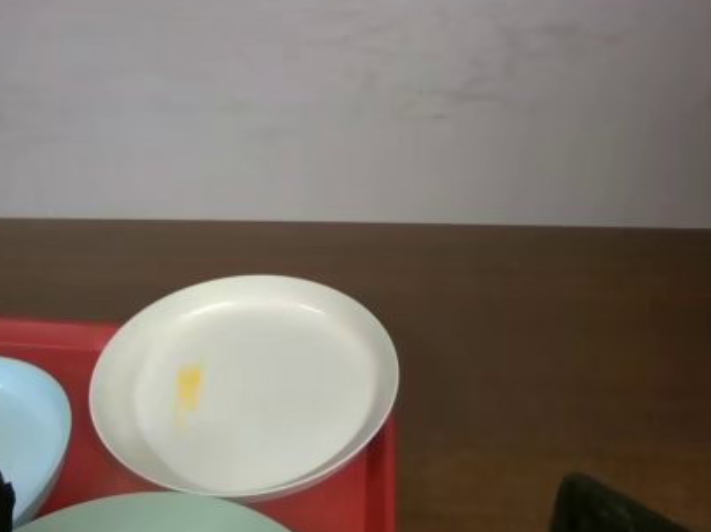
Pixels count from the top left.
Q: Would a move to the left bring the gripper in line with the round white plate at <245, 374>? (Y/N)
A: Y
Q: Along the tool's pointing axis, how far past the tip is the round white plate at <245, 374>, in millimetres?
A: 242 millimetres along the approach axis.
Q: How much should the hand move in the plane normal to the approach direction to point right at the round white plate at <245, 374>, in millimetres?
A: It's 23 millimetres left and 132 millimetres down.
